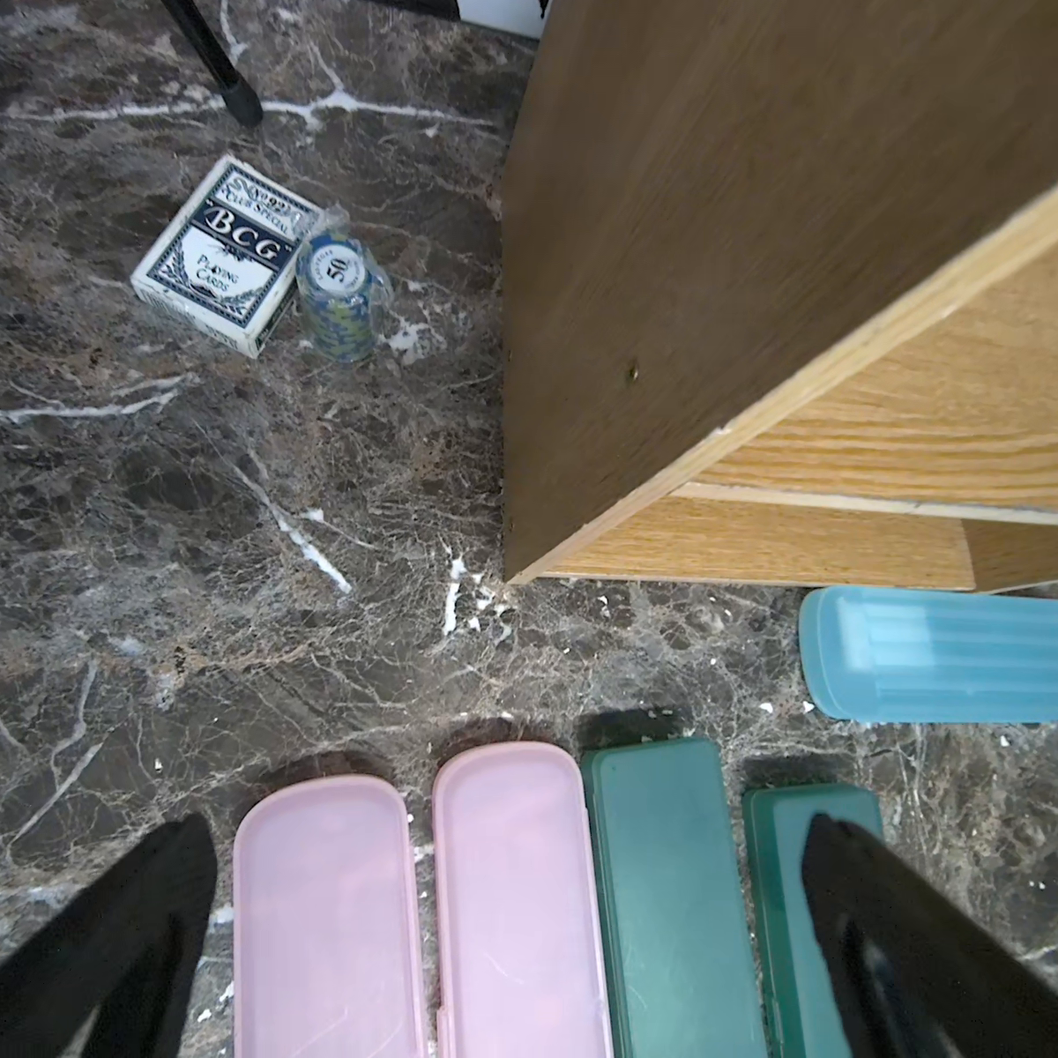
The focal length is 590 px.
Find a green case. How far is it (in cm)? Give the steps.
Location: (666, 865)
Edge pixels: (600, 912), (742, 896)
Span in the image = sqrt((742 - 600)^2 + (912 - 896)^2) = 143 px
True span: about 7.1 cm
Depth = focal length * true span / span in the image = 590 * 7.1 / 143 = 29.3 cm
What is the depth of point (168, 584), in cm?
28.9
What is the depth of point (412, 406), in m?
0.346
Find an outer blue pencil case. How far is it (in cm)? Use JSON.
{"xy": [907, 655], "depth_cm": 35.9}
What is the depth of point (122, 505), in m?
0.293
